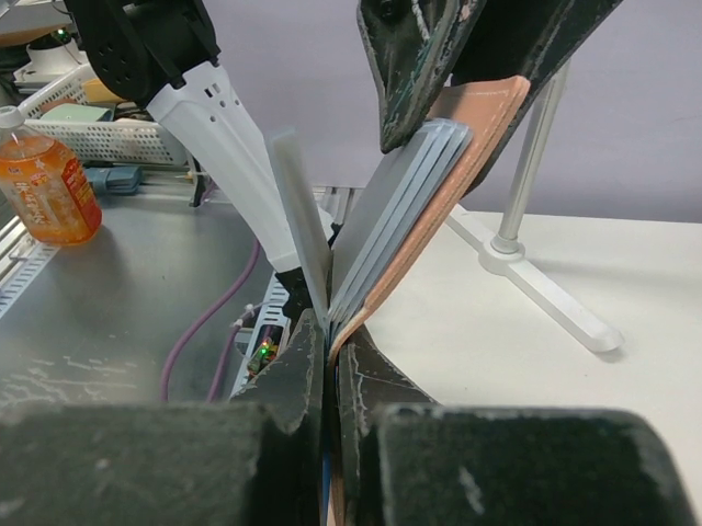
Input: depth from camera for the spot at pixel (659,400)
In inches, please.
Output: approx. 19.7 in
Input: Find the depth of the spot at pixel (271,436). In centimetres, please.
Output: approx. 3.9 cm
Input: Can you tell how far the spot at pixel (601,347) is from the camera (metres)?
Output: approx. 0.535 m
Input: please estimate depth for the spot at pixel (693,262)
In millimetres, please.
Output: approx. 651 mm
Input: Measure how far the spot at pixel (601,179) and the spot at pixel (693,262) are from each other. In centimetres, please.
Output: approx. 17.0 cm
